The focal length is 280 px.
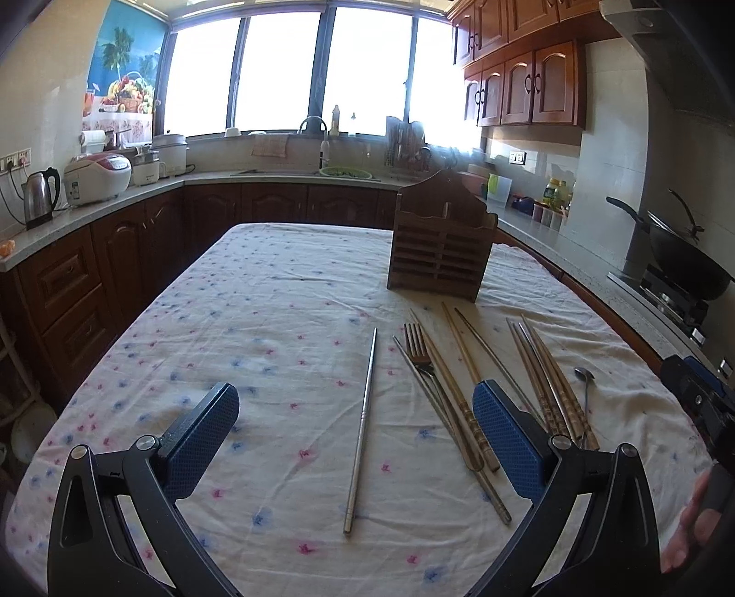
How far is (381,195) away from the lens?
4.465 feet

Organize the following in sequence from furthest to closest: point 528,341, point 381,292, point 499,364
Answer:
point 381,292
point 528,341
point 499,364

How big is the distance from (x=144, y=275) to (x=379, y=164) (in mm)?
1547

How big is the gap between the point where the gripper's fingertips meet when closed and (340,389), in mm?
113

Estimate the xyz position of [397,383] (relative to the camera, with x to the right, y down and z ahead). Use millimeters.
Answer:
(39, 74, 248)

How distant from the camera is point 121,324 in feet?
2.89

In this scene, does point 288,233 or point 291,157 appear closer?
point 288,233

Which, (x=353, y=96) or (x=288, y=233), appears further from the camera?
(x=353, y=96)

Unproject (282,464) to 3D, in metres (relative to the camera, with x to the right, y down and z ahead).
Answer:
(-0.048, 0.111, 0.165)

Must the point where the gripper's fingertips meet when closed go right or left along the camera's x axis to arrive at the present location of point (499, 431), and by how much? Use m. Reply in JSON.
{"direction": "right", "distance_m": 0.051}

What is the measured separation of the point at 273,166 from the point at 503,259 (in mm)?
1639

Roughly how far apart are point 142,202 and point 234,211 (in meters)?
0.52

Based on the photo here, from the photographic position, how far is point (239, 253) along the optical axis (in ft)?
1.60

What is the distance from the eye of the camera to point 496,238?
892 mm

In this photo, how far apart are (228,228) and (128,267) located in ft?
2.01

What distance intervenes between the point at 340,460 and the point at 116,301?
3.826 feet

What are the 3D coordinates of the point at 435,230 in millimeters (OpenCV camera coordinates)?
(112, -96, 369)

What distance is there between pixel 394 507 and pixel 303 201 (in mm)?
1398

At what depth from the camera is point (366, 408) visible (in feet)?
0.72

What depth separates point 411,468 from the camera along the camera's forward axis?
0.565ft

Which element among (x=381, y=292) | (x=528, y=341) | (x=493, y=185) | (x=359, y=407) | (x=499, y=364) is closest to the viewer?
(x=359, y=407)

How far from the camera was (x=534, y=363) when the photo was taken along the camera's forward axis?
28.2cm

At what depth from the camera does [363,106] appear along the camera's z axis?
1.71m

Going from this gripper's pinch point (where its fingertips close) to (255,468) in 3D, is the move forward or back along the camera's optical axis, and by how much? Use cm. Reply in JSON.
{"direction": "forward", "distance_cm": 2.9}

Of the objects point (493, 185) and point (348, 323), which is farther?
point (493, 185)

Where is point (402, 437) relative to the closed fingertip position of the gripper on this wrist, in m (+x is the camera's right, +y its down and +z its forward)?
(0.037, 0.069, 0.065)

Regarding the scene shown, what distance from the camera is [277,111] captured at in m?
1.71
